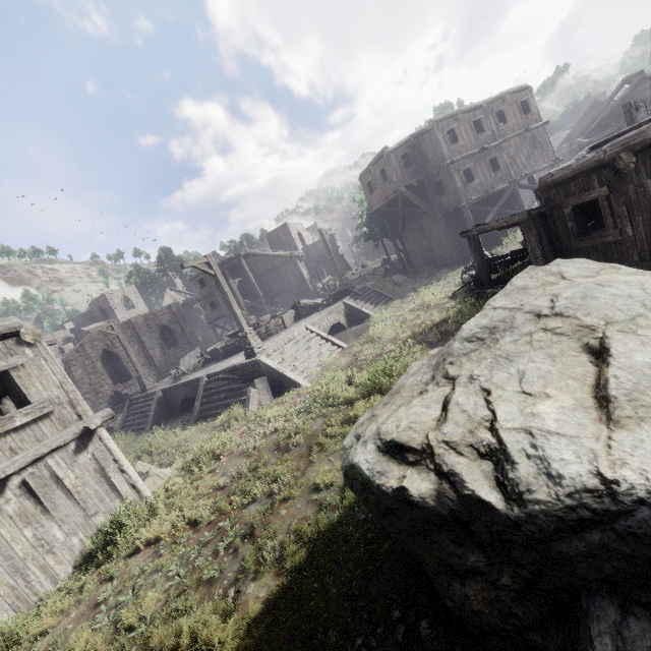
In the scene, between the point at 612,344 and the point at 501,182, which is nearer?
the point at 612,344

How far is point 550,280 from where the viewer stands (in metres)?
5.19

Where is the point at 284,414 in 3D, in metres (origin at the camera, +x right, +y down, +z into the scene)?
(-1.33, 2.87, 10.50)

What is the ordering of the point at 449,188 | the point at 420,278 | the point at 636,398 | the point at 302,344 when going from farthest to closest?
the point at 420,278 > the point at 449,188 > the point at 302,344 > the point at 636,398

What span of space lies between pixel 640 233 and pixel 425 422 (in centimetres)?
874

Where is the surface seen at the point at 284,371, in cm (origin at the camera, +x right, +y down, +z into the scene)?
(-163, 183, 1287)

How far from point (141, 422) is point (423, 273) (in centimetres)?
2135

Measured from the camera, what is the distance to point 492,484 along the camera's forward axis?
8.92 ft

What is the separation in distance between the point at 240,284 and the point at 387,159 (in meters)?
23.0

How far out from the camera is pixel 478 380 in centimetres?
355

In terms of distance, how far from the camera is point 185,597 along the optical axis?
16.6ft

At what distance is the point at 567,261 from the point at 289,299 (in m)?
34.3

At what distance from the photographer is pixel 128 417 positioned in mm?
19266

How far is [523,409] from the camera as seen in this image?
3119 mm

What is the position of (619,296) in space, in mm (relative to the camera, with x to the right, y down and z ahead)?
(3940, -388, 4355)

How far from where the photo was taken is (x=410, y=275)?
2842 cm

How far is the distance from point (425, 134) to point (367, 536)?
24276 mm

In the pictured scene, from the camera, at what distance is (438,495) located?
287cm

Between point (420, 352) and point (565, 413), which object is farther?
point (420, 352)

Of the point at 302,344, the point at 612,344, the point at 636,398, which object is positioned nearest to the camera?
the point at 636,398

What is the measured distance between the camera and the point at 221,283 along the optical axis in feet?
45.3

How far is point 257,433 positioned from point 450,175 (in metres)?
20.3

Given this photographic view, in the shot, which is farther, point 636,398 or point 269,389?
point 269,389
